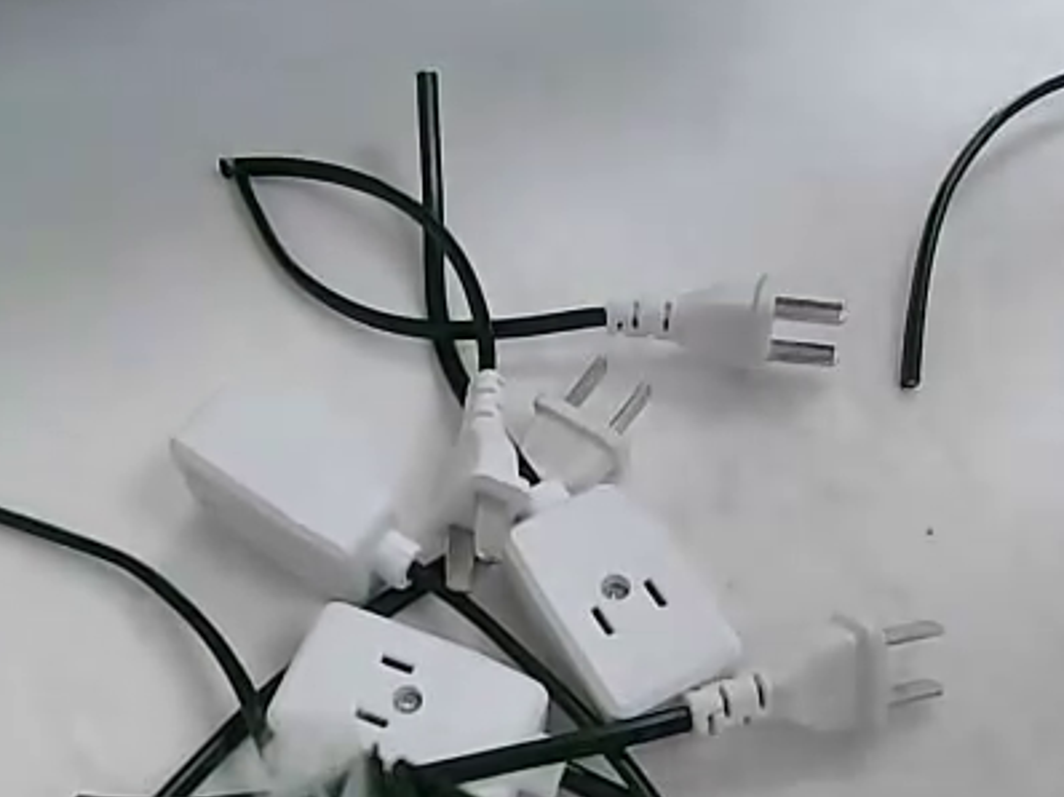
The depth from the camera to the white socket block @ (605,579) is 219 millimetres.
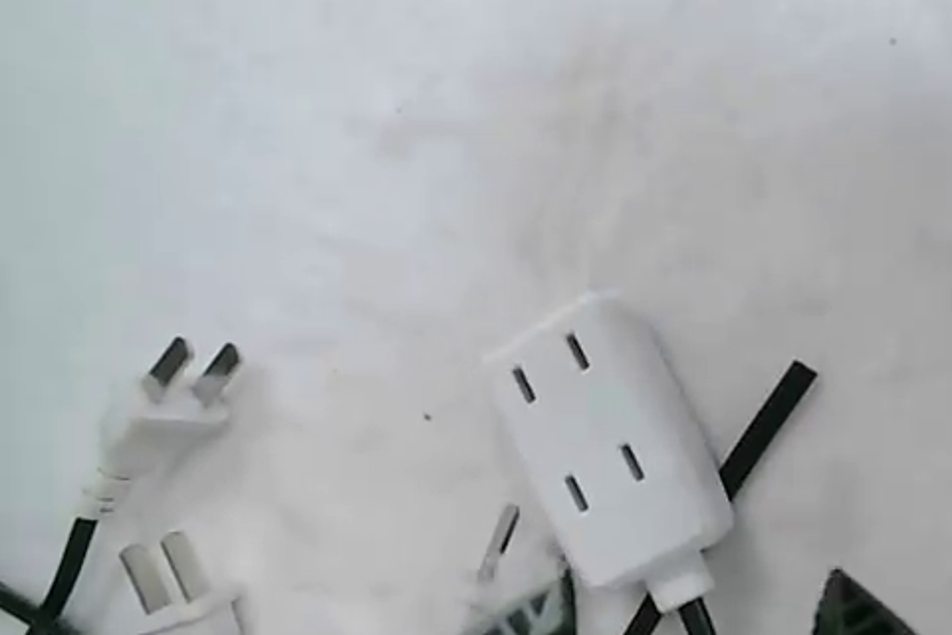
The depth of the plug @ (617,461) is 165 millimetres.
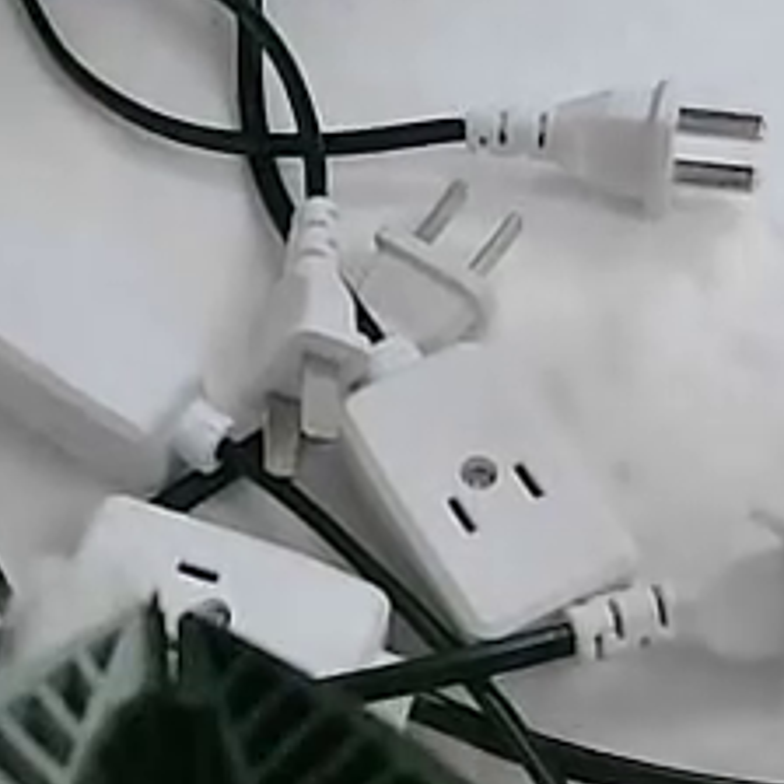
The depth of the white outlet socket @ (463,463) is 232 millimetres.
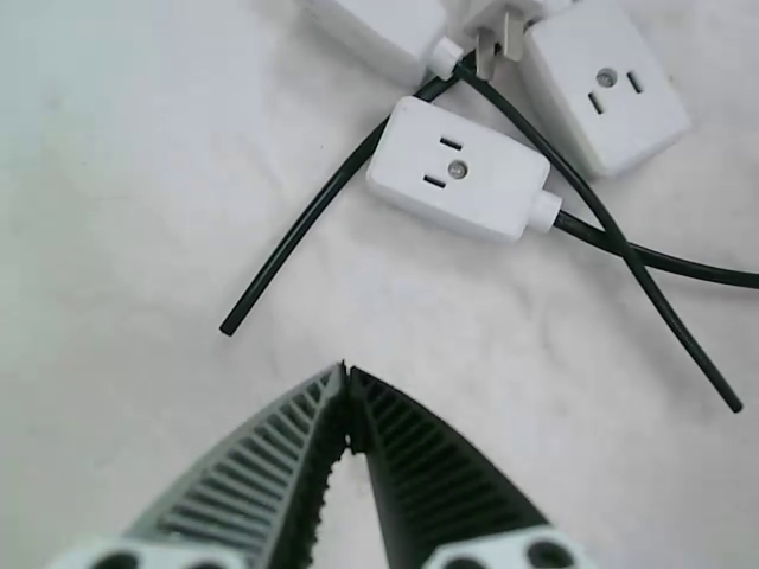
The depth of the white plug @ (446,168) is 148 millimetres.
